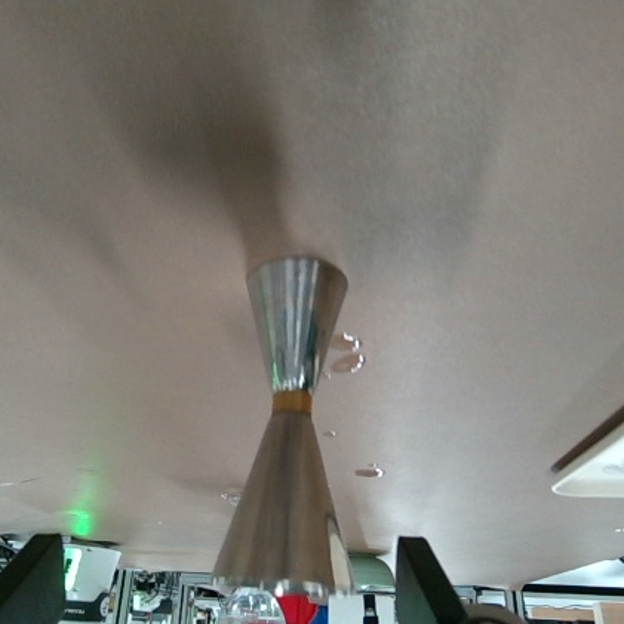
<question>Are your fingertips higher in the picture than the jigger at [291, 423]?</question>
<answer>no</answer>
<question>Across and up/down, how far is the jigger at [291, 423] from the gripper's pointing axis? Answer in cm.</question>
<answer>1.9 cm right, 3.5 cm up</answer>
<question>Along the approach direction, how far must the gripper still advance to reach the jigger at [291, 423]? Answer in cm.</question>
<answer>3.9 cm</answer>
